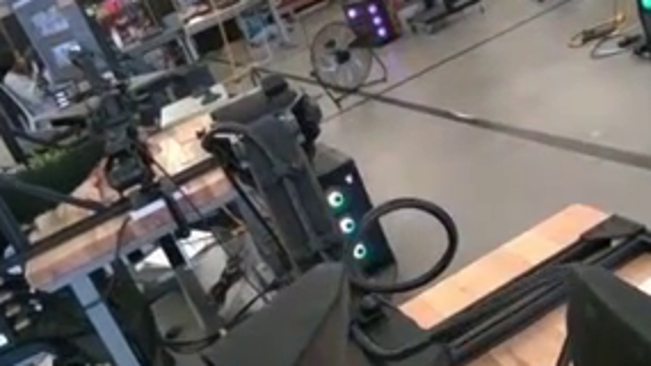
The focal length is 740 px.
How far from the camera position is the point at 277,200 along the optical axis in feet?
1.723

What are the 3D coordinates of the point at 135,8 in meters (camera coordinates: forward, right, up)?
(5.619, -1.382, 1.295)

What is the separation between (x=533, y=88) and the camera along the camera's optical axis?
4.362 m

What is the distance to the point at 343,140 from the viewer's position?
495.3 cm

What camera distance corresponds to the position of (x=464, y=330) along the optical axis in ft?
2.888

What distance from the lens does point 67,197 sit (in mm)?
2114

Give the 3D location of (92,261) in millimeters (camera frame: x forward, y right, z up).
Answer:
(1956, -585, -199)

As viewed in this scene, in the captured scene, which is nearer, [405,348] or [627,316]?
[627,316]

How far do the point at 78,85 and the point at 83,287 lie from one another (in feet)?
5.254

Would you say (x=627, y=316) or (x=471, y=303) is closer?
(x=627, y=316)

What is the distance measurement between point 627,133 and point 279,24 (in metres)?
3.249

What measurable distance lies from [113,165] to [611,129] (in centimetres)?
231.7

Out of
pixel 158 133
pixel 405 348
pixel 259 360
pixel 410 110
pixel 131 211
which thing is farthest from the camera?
pixel 410 110

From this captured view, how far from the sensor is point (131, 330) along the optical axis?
2.137 meters

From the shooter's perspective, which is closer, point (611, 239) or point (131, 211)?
point (611, 239)

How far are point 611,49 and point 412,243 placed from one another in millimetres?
2163

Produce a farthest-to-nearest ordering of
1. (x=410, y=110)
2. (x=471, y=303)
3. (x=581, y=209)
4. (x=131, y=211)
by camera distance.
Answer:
(x=410, y=110), (x=131, y=211), (x=581, y=209), (x=471, y=303)

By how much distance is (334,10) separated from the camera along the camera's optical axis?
624.0cm

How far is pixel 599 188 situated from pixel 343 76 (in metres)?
3.528

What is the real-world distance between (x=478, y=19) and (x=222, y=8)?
7.148ft

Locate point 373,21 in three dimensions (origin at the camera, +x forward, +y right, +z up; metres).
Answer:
(6.185, 0.415, 1.349)

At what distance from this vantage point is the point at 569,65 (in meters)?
4.483

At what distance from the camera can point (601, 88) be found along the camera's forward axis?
3899mm
